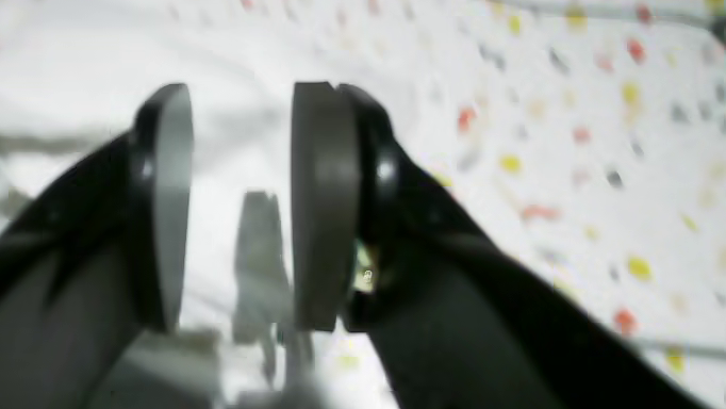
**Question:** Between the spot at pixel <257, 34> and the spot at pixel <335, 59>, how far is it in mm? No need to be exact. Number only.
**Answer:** 48

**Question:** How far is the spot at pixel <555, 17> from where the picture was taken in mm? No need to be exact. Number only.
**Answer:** 325

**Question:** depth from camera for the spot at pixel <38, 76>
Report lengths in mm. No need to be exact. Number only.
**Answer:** 308

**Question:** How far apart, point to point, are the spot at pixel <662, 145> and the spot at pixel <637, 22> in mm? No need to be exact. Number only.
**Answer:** 70

